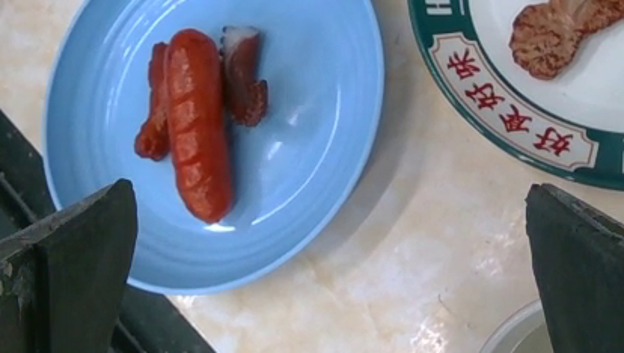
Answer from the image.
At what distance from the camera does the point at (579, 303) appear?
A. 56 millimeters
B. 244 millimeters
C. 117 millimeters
C
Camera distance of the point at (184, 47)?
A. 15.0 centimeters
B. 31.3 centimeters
B
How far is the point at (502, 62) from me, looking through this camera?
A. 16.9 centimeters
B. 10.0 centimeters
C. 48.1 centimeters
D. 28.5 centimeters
D
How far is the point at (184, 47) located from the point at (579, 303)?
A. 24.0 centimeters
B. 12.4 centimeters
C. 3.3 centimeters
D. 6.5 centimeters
A
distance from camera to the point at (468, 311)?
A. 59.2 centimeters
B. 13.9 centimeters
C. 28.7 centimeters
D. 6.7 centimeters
C
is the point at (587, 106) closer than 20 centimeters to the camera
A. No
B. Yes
A
